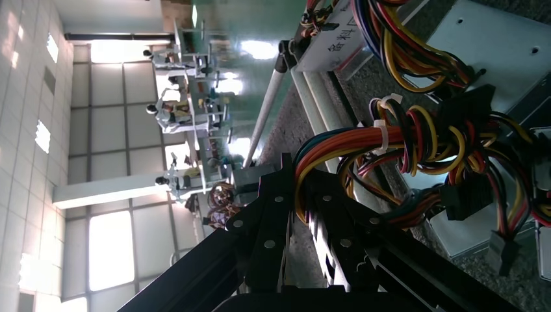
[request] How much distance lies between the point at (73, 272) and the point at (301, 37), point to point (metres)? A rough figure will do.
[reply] 8.37 metres
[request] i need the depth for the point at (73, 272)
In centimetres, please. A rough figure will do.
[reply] 669 centimetres
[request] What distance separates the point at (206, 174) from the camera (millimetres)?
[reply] 6370 millimetres
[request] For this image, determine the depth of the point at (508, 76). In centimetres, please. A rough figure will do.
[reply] 18 centimetres
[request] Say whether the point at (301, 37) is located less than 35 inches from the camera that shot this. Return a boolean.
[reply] true
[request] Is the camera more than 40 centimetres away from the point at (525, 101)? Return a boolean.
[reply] false
